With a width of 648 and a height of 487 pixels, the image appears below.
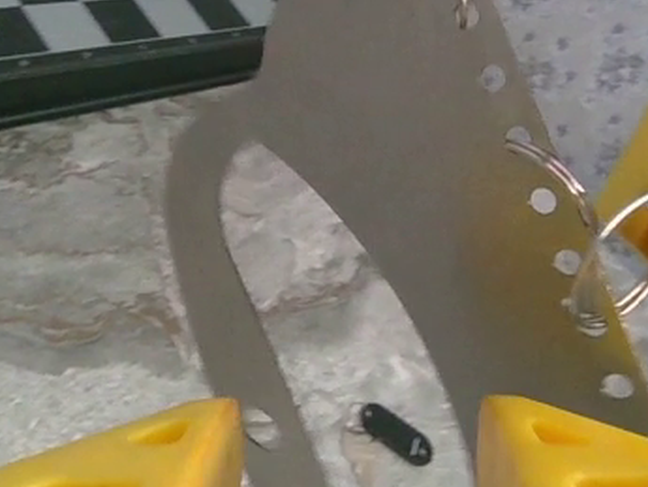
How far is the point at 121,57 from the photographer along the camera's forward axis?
17.87 inches

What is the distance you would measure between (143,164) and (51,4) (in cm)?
11.5

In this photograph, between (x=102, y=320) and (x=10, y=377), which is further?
(x=102, y=320)

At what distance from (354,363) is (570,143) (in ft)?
1.29

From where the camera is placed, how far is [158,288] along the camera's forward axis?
0.42m

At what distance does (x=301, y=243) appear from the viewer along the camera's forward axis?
0.49 meters

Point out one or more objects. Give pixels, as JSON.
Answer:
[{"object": "small wire ring", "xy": [617, 275]}, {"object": "keyring", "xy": [585, 204]}]

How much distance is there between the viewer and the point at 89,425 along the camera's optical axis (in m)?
0.36

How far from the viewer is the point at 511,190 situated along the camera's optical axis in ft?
0.40

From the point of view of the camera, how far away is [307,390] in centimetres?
42.8

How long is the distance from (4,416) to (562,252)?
0.30 metres

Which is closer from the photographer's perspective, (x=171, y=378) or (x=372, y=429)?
(x=171, y=378)

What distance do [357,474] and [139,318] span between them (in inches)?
5.69

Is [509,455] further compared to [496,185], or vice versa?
[496,185]

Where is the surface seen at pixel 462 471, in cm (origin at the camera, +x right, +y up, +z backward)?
(8.2, -13.2, -44.6)

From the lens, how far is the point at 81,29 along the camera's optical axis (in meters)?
0.45

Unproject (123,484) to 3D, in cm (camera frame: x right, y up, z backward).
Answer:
(-1.9, -2.3, -7.4)

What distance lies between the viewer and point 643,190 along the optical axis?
11.1 centimetres
